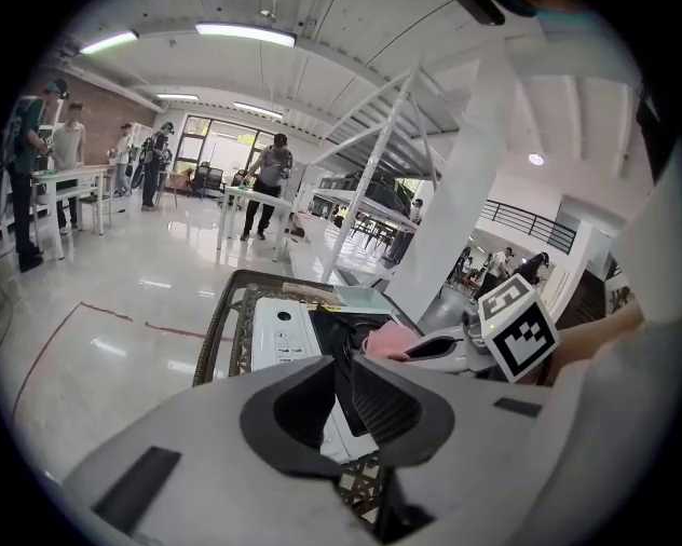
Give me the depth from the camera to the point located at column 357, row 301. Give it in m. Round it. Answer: 0.58
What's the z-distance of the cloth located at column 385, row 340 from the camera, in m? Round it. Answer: 0.25
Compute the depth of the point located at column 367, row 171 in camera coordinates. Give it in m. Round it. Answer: 0.72
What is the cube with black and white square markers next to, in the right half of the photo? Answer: It is next to a person's bare arm.
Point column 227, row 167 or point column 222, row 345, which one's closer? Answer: point column 222, row 345
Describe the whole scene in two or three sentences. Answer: A fisheye view looks past a gripper's dark jaws into a large white room with a shiny floor, where several people stand, some of them at white tables. Close to the gripper is a dark woven-looking surface holding a white object, with dark and pink soft items near the jaws. Metal stairs or shelving and a thick pale column stand in the middle of the room.
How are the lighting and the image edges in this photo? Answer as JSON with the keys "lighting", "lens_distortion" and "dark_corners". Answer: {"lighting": "bright indoor light from ceiling lights and windows", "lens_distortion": "strong fisheye", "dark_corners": true}
